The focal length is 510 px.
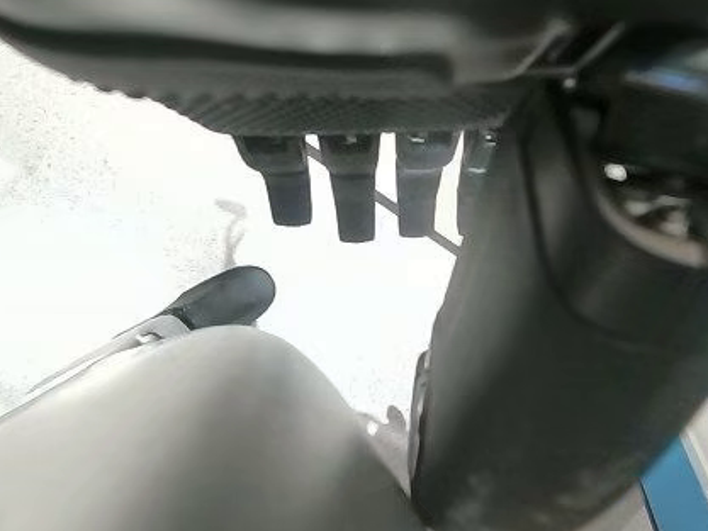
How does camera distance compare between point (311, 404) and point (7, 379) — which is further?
point (7, 379)

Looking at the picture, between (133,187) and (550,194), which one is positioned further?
(133,187)

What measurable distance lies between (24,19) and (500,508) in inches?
3.32

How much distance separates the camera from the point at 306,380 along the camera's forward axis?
5.31 inches

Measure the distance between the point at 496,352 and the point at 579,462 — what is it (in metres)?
0.019

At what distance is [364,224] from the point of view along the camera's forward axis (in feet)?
0.465

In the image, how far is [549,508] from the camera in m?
0.073

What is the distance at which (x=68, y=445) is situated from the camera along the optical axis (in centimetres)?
10.7

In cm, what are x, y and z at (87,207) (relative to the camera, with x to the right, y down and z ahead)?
(-30.3, -6.4, 63.1)

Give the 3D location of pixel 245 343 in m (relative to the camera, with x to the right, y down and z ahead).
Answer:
(-0.030, 0.022, 0.146)

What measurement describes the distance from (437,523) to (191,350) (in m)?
0.081

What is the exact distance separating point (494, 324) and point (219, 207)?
626 mm

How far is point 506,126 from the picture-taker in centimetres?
6.2

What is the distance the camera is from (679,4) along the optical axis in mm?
47

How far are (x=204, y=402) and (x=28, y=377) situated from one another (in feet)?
2.116

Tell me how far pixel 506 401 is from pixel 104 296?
26.16 inches

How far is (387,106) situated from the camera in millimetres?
70

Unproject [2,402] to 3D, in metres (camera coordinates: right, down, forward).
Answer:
(-0.408, 0.162, 0.645)

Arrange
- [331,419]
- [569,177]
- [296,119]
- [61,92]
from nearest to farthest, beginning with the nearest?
[569,177] < [296,119] < [331,419] < [61,92]

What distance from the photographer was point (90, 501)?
90mm

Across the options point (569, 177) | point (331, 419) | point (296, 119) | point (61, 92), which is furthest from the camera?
point (61, 92)

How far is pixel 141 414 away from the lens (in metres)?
0.111

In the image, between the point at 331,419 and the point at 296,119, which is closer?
the point at 296,119
